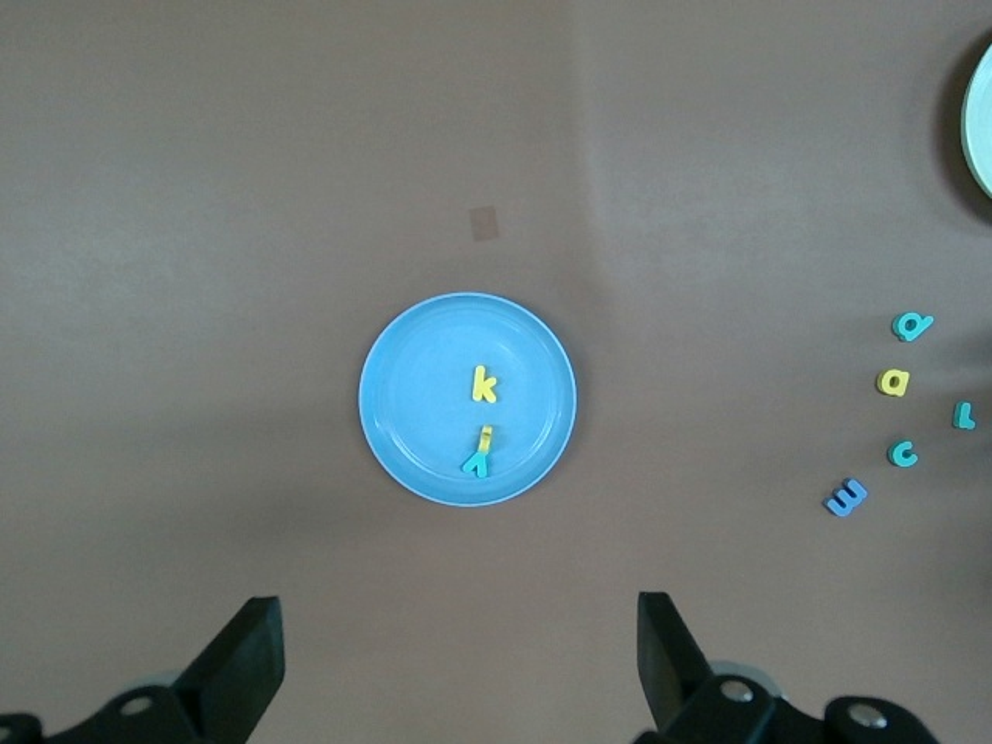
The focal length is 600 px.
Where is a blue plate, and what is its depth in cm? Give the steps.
Pixel: (422, 417)
Opposite edges: (358, 399), (575, 399)
Apparent size = 575 − 358 = 217 px
Real size ≈ 19.8 cm
Depth = focal length × real size ÷ apparent size = 600 × 19.8 ÷ 217 = 54.7 cm
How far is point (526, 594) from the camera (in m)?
0.60
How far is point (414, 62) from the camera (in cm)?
53.6
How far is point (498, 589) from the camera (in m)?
0.59
